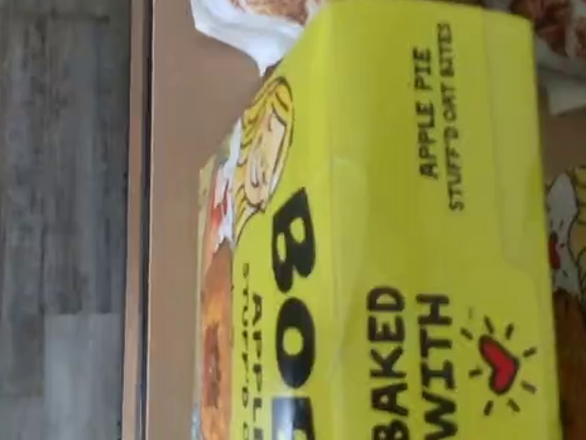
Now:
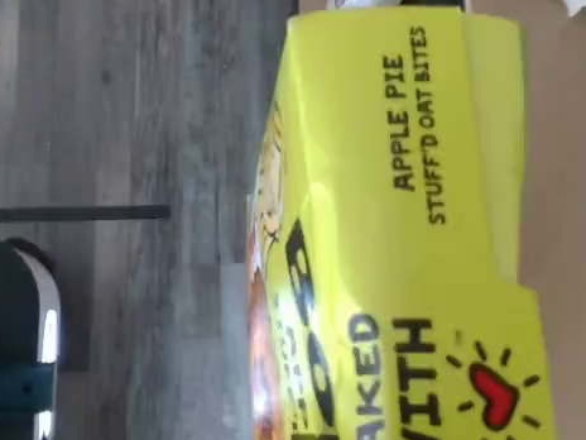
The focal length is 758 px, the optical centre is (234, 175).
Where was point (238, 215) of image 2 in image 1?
[65, 263]
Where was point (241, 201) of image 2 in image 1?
[72, 247]
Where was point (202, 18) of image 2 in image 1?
[33, 55]
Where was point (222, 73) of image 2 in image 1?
[53, 113]
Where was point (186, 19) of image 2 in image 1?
[15, 56]
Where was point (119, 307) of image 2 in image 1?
out of view
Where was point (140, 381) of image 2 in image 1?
out of view
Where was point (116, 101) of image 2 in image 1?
out of view
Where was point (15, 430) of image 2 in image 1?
out of view
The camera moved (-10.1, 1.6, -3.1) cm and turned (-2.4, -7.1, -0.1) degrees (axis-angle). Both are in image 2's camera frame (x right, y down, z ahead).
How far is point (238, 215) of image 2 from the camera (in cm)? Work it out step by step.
Match in image 1: (65, 263)
Lens distortion: small
Without the rotation = (65, 263) rotated by (2.4, 7.1, 0.1) degrees = (162, 229)
Disparity in x = 162 - 238 = -76 px
Pixels from centre = 162 - 234 = -72 px
Depth = (focal length * move right - pixels from centre * move ahead) / disparity = (758 * (-10.1) - (-72) * (-3.1)) / (-76) = (-7655.8 - 223.2) / (-76) = -7879 / (-76) = 103.7 cm
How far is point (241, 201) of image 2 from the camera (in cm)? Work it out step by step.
Match in image 1: (72, 247)
Lens distortion: small
Without the rotation = (72, 247) rotated by (2.4, 7.1, 0.1) degrees = (168, 214)
Disparity in x = 168 - 241 = -73 px
Pixels from centre = 168 - 234 = -66 px
Depth = (focal length * move right - pixels from centre * move ahead) / disparity = (758 * (-10.1) - (-66) * (-3.1)) / (-73) = (-7655.8 - 204.6) / (-73) = -7860.4 / (-73) = 107.7 cm
